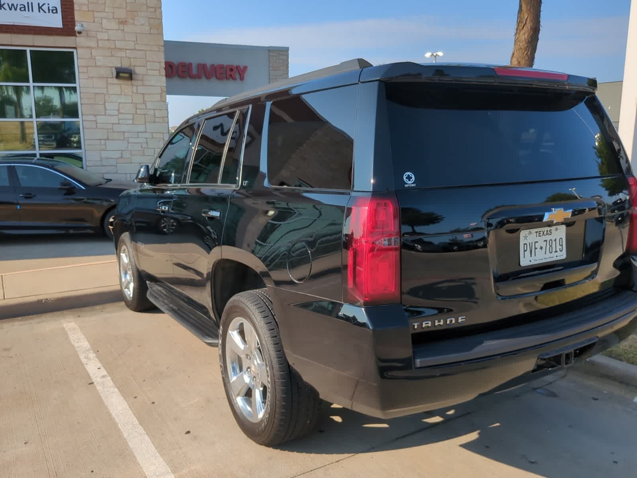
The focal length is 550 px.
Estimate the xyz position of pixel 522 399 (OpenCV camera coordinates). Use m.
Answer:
(1.35, 1.06, 3.62)

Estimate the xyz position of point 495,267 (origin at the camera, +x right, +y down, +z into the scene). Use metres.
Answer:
(0.79, 0.13, 2.45)

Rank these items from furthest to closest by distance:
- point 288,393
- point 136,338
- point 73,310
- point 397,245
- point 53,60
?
point 53,60 > point 73,310 > point 136,338 > point 288,393 > point 397,245

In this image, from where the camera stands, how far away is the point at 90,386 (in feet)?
13.0

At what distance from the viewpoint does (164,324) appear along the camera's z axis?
5301 mm

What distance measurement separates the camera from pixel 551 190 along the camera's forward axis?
2619 millimetres

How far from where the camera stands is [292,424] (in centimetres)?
283

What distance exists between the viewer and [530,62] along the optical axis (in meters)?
7.51

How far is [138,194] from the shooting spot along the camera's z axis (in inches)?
193

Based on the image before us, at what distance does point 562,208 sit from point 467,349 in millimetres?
863

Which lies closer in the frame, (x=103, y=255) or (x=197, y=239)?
(x=197, y=239)

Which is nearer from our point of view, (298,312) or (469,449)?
(298,312)

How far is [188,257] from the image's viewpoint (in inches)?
153

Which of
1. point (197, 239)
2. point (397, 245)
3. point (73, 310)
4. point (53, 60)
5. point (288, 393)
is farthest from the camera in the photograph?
point (53, 60)

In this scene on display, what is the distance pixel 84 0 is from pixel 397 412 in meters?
13.6

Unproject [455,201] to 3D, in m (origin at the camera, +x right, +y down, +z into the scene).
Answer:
(0.59, -0.16, 2.36)

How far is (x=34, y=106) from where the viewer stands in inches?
523

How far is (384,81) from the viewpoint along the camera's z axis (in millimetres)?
2354

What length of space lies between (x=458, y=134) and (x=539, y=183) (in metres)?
0.48

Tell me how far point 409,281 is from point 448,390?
19.4 inches

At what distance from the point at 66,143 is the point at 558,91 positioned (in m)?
13.1

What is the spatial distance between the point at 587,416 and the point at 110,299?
4.94 meters

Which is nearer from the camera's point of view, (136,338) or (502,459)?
(502,459)
